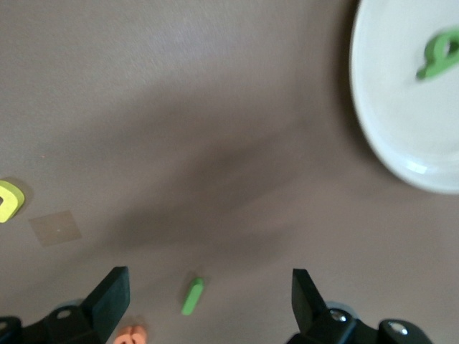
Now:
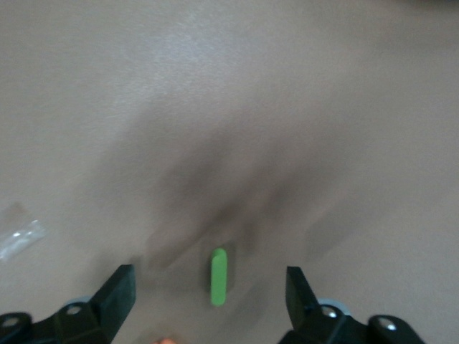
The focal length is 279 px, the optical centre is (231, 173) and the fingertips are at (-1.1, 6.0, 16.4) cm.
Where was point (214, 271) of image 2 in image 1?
[191, 294]
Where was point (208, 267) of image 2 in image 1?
[187, 289]
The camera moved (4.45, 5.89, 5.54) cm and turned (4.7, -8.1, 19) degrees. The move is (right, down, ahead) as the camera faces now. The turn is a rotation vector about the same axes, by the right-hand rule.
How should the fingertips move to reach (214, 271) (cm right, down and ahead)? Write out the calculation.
Same point in image 1: (191, 294)
Lens distortion: small
With the camera's turn undone = (191, 294) rotated by (-4.7, 8.1, -19) degrees = (276, 322)
Disparity in x = 276 - 214 = 62 px
Pixels from centre = 276 - 231 = 45 px
Depth = (focal length * move right - pixels from centre * move ahead) / disparity = (279 * 4.45 - 45 * 5.54) / 62 = (1241.55 - 249.3) / 62 = 992.25 / 62 = 16.0 cm
Right of the camera = (x - centre x) * depth / focal length = (214 - 231) * 16.0 / 279 = -1.0 cm
Down from the camera = (y - centre y) * depth / focal length = (271 - 173) * 16.0 / 279 = 5.6 cm
From the fingertips = (right, down, depth) - fingertips = (-1.0, 5.6, 16.0) - (-1.1, 6.0, 16.4) = (0.1, -0.4, -0.4) cm
Is that point where the fingertips would close? yes
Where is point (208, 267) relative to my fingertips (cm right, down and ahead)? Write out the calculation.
Same point in image 1: (187, 289)
Lens distortion: small
With the camera's turn undone = (187, 289) rotated by (-4.7, 8.1, -19) degrees = (271, 318)
Disparity in x = 271 - 208 = 63 px
Pixels from centre = 271 - 231 = 40 px
Depth = (focal length * move right - pixels from centre * move ahead) / disparity = (279 * 4.45 - 40 * 5.54) / 63 = (1241.55 - 221.6) / 63 = 1019.95 / 63 = 16.2 cm
Right of the camera = (x - centre x) * depth / focal length = (208 - 231) * 16.2 / 279 = -1.3 cm
Down from the camera = (y - centre y) * depth / focal length = (267 - 173) * 16.2 / 279 = 5.5 cm
From the fingertips = (right, down, depth) - fingertips = (-1.3, 5.5, 16.2) - (-1.1, 6.0, 16.4) = (-0.2, -0.5, -0.2) cm
Is that point where the fingertips would close? yes
